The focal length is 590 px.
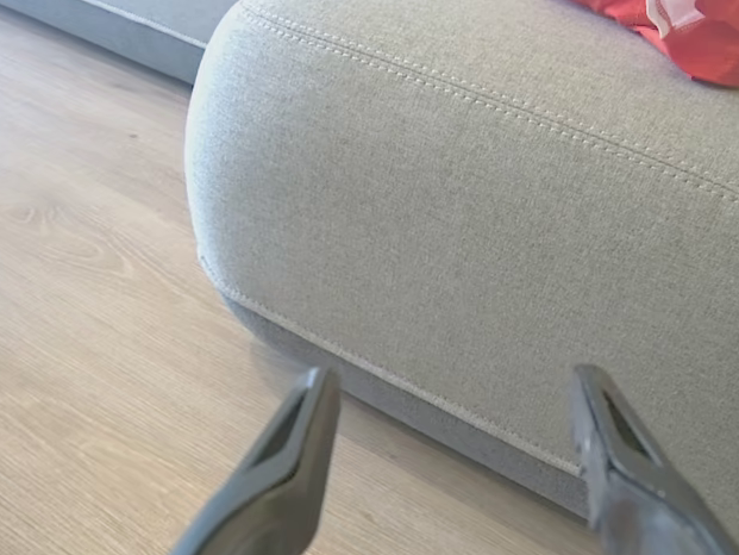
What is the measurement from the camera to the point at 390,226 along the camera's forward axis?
0.392 metres

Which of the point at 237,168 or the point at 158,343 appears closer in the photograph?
the point at 237,168

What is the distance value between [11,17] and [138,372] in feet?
3.248

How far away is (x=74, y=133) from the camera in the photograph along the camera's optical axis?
3.072 feet

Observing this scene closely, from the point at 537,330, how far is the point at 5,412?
464 mm

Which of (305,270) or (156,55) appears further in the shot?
(156,55)

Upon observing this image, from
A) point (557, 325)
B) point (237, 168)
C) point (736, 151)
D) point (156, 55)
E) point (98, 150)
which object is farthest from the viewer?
point (156, 55)

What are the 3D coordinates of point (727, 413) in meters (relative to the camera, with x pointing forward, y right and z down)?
(0.311, 0.210, 0.080)

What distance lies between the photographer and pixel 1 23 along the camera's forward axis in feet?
3.988

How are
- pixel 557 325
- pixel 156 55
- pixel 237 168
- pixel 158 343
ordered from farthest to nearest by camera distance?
pixel 156 55 > pixel 158 343 > pixel 237 168 > pixel 557 325

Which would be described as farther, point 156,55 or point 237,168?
point 156,55

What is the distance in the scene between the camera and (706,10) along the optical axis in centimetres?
30.2

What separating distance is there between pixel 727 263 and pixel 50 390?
56.5 centimetres

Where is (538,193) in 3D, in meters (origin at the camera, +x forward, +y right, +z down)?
(0.333, 0.098, -0.050)

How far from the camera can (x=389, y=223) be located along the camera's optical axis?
15.37 inches

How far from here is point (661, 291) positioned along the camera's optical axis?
30.9 centimetres

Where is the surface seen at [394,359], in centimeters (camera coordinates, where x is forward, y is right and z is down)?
(44.6, 1.9, 6.2)

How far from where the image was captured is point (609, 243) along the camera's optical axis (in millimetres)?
318

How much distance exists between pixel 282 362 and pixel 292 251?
210 mm

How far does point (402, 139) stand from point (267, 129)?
0.100 metres

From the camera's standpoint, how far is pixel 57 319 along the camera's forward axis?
0.642 meters

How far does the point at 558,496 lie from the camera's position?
44.0 cm

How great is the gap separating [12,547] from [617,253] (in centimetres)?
47.3
